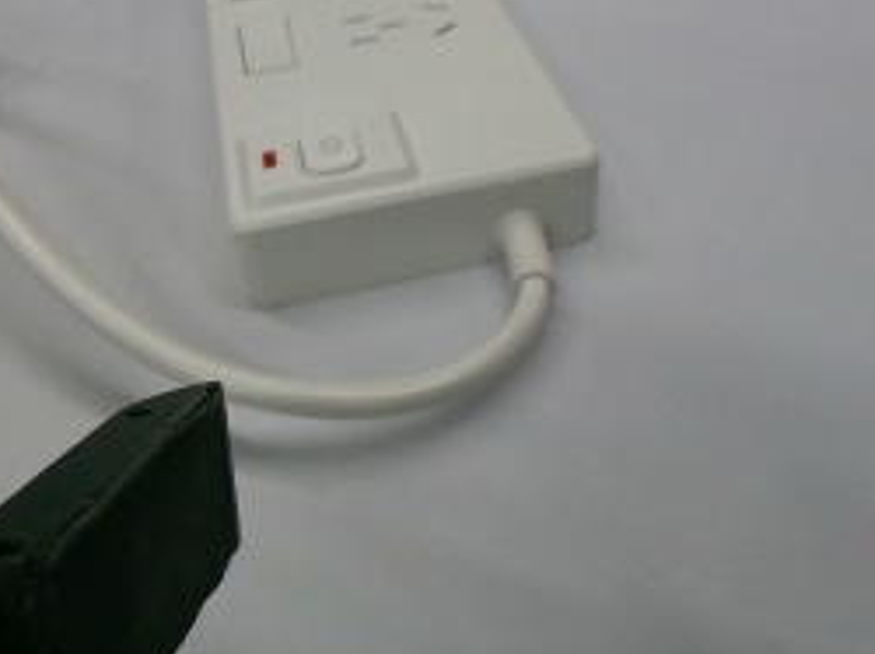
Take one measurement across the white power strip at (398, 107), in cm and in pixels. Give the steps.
Real size ≈ 8.3 cm
Opposite edges: (222, 127), (553, 91)
Apparent size = sqrt((553 - 222)^2 + (127 - 91)^2) = 333 px
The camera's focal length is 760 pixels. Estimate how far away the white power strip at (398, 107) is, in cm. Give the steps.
Distance = focal length * real size / apparent size = 760 * 8.3 / 333 = 18.9 cm
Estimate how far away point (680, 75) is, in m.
0.246
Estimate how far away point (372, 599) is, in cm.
13.5
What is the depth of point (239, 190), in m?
0.168
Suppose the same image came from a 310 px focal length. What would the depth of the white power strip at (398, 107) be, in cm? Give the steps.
Distance = focal length * real size / apparent size = 310 * 8.3 / 333 = 7.7 cm
